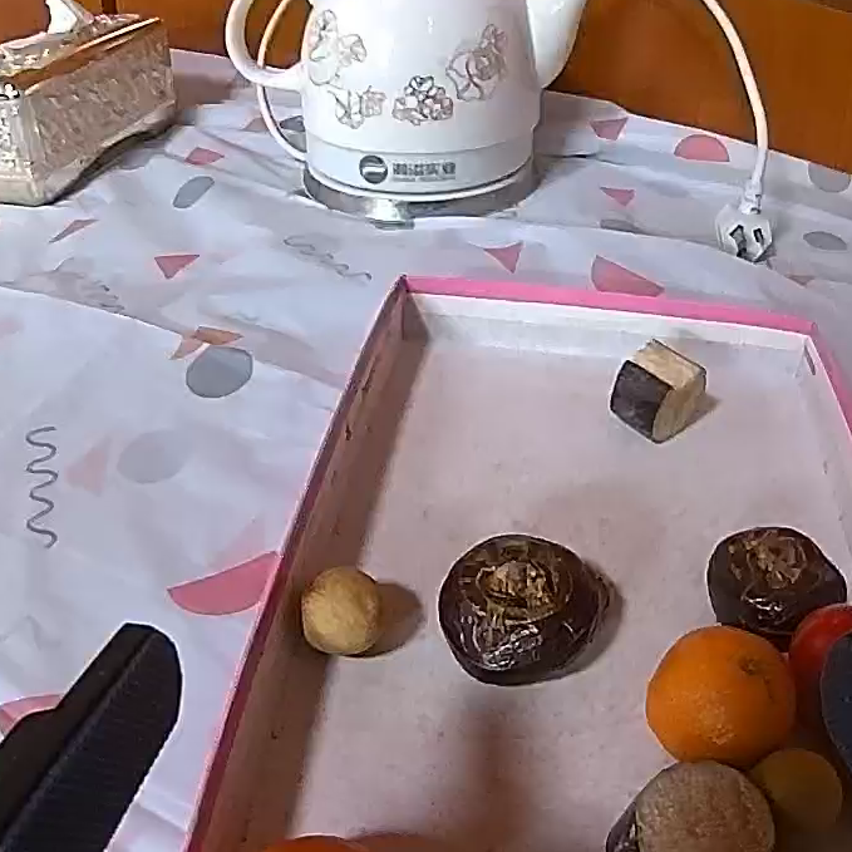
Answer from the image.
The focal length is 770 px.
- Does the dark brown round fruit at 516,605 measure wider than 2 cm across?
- yes
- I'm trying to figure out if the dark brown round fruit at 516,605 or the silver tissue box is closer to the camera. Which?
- the dark brown round fruit
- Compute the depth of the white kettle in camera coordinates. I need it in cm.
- roughly 38.5 cm
